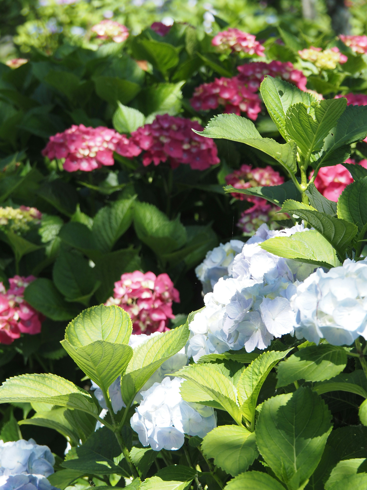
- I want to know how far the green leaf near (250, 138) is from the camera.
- About 30.8 inches
